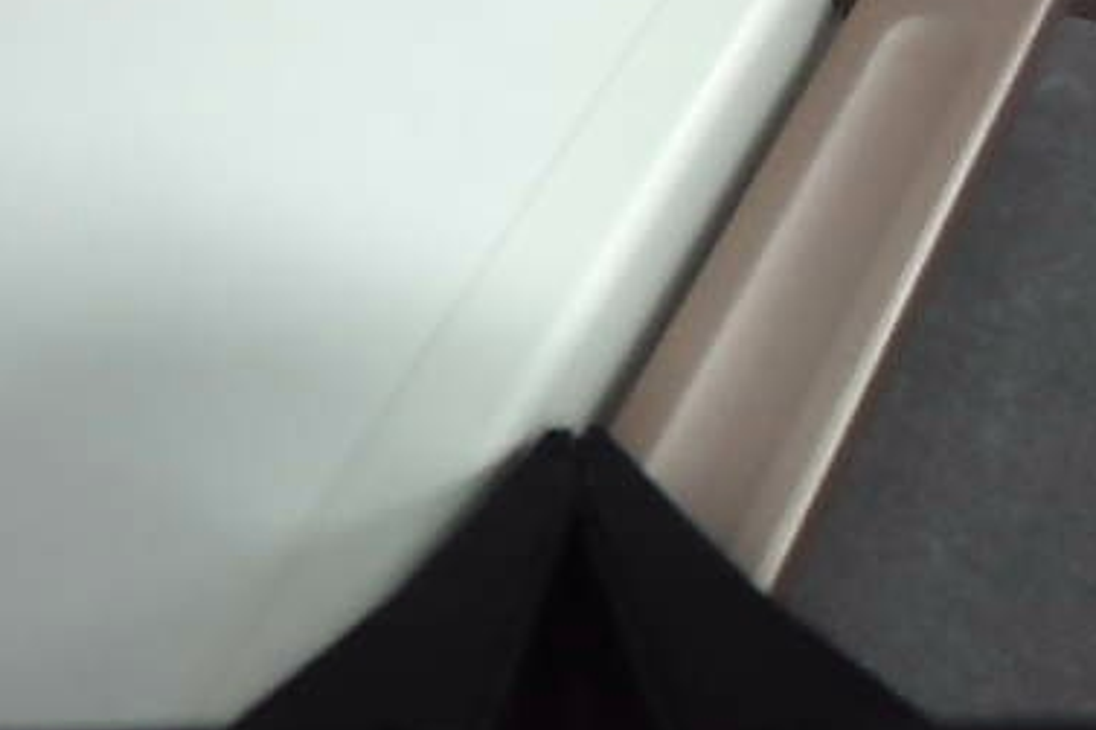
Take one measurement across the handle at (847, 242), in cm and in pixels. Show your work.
Physical span ≈ 2.3 cm
Opposite edges: (746, 193), (921, 279)
Span in pixels = √((921 - 746)² + (279 - 193)²) = 195 px
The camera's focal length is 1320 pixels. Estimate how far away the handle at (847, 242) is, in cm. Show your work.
Depth = focal length × physical span / span in pixels = 1320 × 2.3 / 195 = 15.6 cm
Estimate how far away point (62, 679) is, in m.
0.126
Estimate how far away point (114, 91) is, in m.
0.165
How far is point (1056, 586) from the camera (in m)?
0.316
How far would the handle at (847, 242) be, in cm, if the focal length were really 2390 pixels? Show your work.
Depth = focal length × physical span / span in pixels = 2390 × 2.3 / 195 = 28.2 cm
